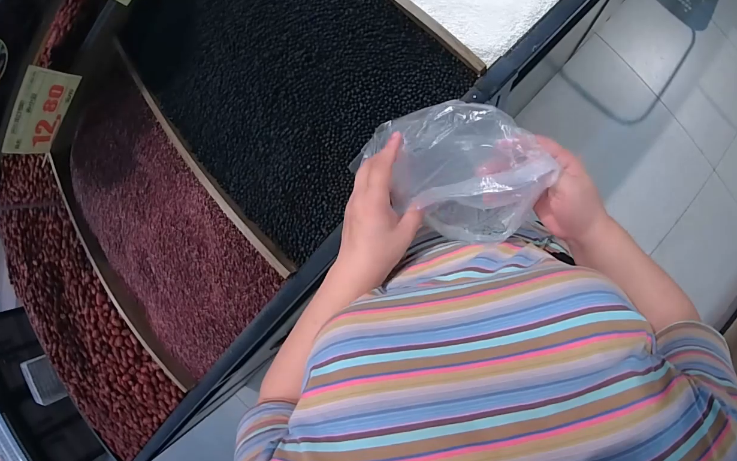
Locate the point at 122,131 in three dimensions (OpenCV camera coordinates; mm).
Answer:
(-530, -191, 636)

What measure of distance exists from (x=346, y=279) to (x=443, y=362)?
0.159m

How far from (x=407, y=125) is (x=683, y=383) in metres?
0.346

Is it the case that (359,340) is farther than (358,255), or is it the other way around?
(358,255)

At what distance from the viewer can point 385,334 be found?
0.261 metres

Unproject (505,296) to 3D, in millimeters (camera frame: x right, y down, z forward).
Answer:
(98, 49, 252)

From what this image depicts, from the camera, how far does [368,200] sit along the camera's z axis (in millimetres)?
357

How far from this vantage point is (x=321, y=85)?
19.82 inches

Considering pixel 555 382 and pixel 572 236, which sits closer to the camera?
pixel 555 382

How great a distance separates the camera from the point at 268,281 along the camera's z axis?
64.9 cm

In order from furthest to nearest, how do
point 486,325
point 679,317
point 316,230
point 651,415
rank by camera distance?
point 316,230
point 679,317
point 486,325
point 651,415

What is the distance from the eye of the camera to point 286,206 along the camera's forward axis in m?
0.574

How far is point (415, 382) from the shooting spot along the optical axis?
22.0 centimetres

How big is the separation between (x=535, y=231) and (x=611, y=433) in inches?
11.83

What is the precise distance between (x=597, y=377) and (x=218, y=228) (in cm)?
58.8

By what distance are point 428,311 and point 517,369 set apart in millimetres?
80

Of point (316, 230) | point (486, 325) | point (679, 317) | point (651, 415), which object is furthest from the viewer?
point (316, 230)

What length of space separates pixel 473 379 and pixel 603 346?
3.56 inches

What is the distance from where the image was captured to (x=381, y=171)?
0.361 meters

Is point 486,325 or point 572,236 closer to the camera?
point 486,325

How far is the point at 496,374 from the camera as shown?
0.208 metres

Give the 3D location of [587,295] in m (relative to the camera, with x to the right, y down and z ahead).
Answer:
(0.155, 0.051, 0.230)

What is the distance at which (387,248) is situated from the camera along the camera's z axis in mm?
367
